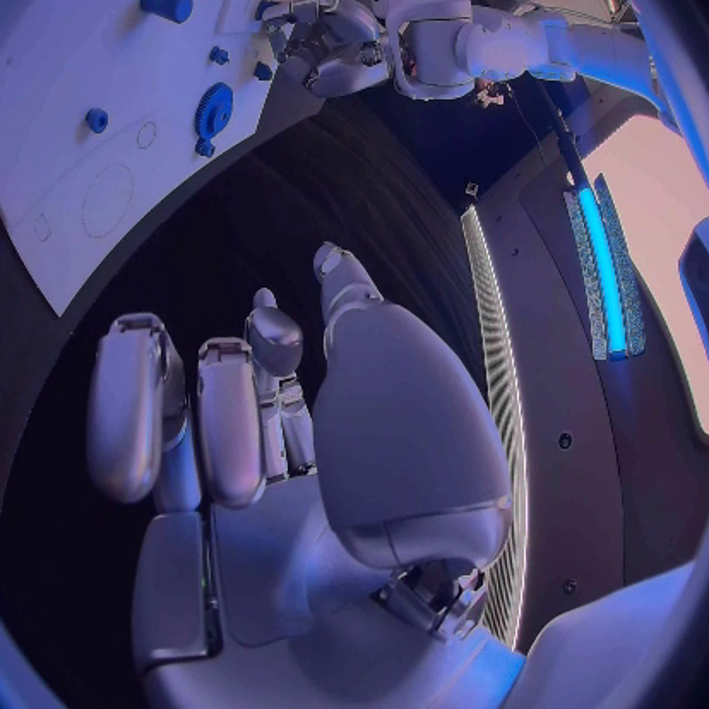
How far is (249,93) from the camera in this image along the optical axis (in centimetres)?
23.1

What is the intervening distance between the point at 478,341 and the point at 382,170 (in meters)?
1.31

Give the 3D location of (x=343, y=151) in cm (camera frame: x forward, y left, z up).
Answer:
(120.2, 4.5, 99.2)

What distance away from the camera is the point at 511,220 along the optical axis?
199.9cm

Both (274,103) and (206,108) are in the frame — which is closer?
(206,108)

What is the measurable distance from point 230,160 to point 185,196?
11.8 centimetres

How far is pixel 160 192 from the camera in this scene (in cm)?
18.8

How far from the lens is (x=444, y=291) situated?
5.042 feet

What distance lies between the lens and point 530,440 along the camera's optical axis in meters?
1.19

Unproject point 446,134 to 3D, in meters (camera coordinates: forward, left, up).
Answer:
(2.135, -1.142, 2.032)

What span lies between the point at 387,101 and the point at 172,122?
9.221ft

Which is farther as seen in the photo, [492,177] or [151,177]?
[492,177]

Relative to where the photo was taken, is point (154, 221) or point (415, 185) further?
point (415, 185)

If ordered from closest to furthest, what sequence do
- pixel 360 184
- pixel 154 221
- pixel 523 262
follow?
pixel 154 221, pixel 360 184, pixel 523 262

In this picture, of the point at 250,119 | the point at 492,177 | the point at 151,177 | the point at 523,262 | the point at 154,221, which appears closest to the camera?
the point at 151,177

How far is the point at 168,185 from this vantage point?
19.6 cm

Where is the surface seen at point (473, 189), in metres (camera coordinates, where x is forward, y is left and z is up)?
(2.538, -1.612, 1.695)

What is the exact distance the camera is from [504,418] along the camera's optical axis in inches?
54.37

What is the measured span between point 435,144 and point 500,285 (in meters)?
1.57

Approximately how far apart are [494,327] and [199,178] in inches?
80.25

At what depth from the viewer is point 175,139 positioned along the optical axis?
0.16 meters

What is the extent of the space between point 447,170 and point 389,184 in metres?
1.57

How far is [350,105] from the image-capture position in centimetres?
166.3
